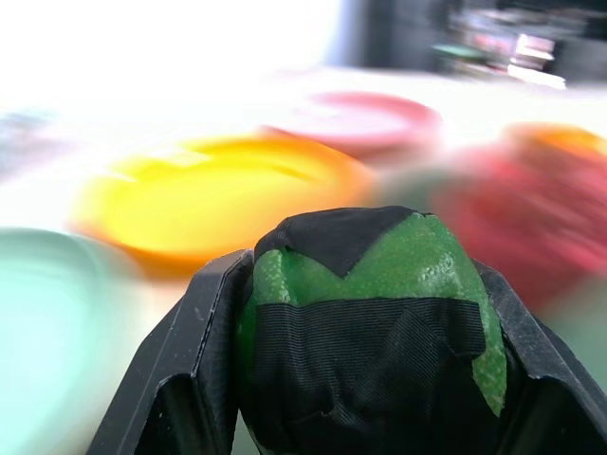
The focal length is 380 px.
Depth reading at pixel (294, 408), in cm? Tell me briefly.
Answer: Close to 6.2 cm.
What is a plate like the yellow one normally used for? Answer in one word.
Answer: Eating
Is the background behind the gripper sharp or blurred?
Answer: Blurred
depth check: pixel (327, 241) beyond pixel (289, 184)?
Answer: No
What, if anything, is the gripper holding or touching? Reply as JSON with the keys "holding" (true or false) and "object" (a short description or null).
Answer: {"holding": true, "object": "rounded green object partly covered with black tape or fabric"}
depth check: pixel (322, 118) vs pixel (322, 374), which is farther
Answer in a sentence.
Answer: The more distant is pixel (322, 118).
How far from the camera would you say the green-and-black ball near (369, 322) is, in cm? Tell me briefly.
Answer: About 6.3 cm from the camera.
